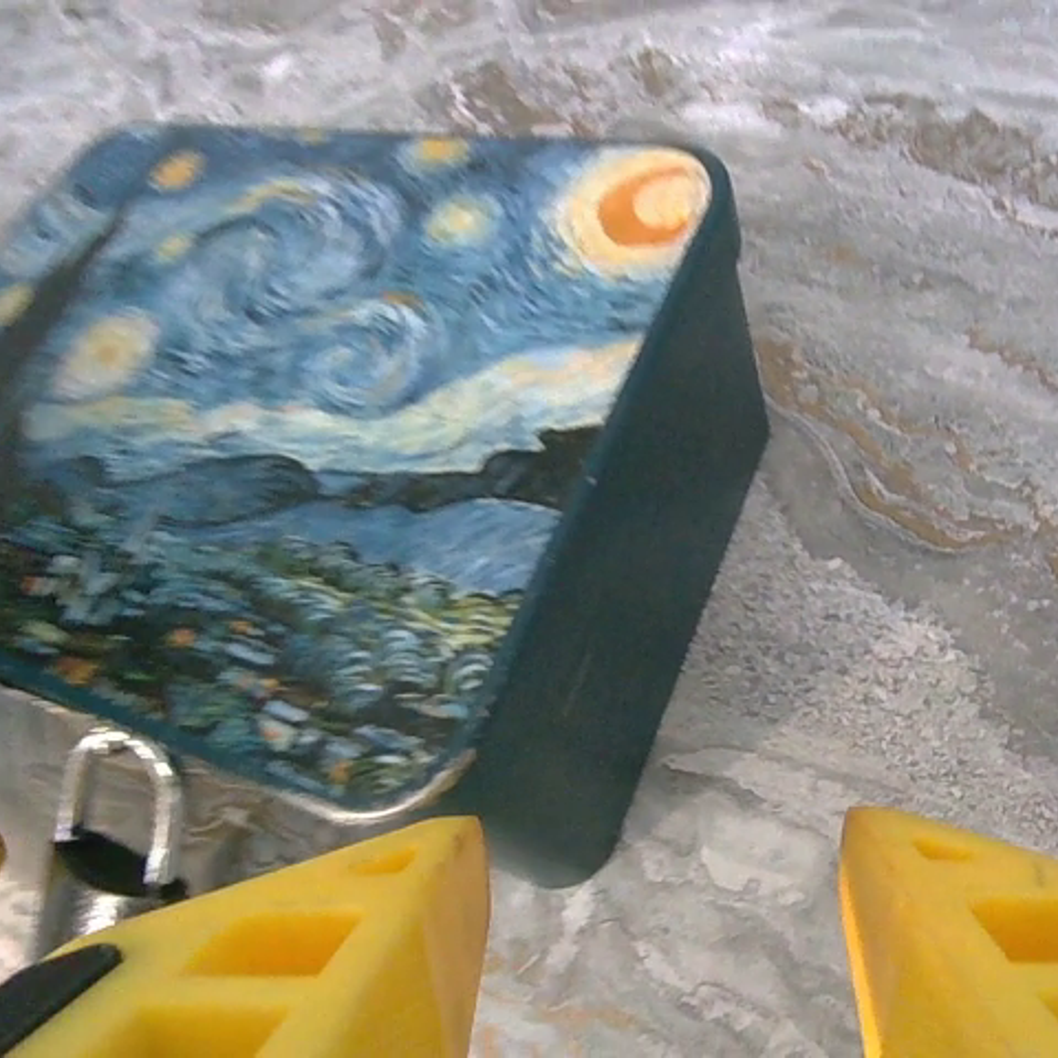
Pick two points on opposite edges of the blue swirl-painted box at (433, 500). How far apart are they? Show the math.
Actual span ≈ 14.1 cm
Edges: (11, 483), (735, 513)
Span in the image = √((735 - 11)² + (513 - 483)²) = 725 px
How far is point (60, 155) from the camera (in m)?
0.378
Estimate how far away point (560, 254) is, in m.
0.151
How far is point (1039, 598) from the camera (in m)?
0.178
